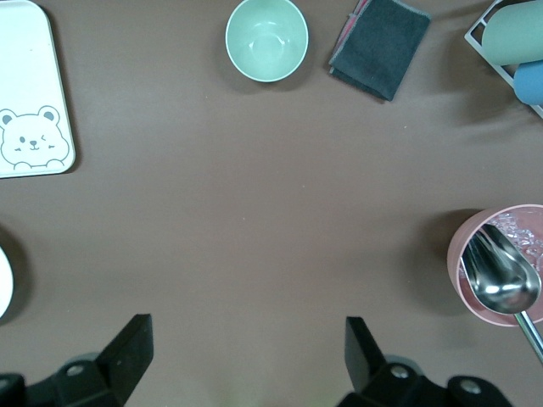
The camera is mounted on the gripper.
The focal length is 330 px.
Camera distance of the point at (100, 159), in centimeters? 55.2 centimeters
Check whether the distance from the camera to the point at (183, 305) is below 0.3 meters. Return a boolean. false
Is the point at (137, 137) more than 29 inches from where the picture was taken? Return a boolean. false
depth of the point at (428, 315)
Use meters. 0.601 meters
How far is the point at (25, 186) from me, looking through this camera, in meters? 0.561 meters
